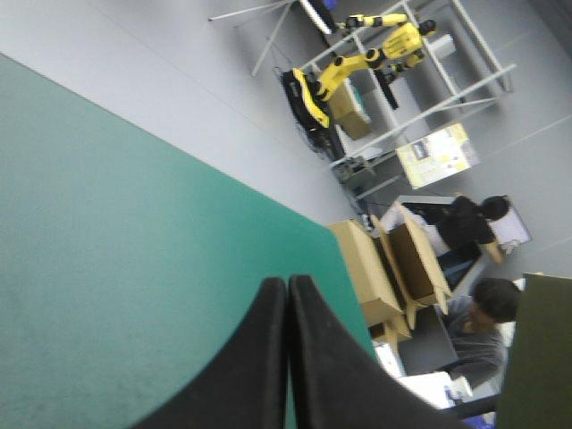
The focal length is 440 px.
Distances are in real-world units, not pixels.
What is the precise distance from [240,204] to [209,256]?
0.492 feet

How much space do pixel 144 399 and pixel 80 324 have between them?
0.089m

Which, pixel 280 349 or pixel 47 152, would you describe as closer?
pixel 280 349

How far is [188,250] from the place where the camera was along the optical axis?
529 mm

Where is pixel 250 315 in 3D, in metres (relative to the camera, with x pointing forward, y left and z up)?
(0.094, 0.007, -0.026)

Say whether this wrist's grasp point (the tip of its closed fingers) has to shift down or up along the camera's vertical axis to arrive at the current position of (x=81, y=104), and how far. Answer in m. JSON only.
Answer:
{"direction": "up", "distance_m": 0.126}

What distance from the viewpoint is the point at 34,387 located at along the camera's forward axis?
31.5 cm

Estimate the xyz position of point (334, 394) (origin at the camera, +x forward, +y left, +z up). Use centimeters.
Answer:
(6.6, -0.8, -3.0)

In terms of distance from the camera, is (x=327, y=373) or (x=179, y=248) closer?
(x=327, y=373)

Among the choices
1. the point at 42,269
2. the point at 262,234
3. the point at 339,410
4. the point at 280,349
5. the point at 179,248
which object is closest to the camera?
the point at 339,410

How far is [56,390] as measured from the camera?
0.329 m

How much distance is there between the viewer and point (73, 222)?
40.2cm

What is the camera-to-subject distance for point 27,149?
39.0cm

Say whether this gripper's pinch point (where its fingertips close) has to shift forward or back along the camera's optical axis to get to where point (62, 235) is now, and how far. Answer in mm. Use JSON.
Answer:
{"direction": "forward", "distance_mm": 266}

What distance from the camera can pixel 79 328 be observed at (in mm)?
365

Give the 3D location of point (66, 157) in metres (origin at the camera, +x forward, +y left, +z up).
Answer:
(0.425, 0.206, 0.033)

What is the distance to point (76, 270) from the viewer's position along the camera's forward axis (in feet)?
1.260

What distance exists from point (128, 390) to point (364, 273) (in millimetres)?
1210

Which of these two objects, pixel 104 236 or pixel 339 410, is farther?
pixel 104 236

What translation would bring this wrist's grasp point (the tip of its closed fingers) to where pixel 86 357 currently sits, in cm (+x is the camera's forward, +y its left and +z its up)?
(23.9, 15.9, -10.2)

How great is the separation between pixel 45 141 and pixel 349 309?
0.701 m

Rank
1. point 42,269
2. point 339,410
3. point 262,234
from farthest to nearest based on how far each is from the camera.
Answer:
1. point 262,234
2. point 42,269
3. point 339,410

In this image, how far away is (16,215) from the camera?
356 mm

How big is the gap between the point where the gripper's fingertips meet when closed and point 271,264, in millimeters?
585

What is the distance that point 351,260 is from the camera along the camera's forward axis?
154.7 centimetres

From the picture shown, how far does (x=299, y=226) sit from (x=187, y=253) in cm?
37.2
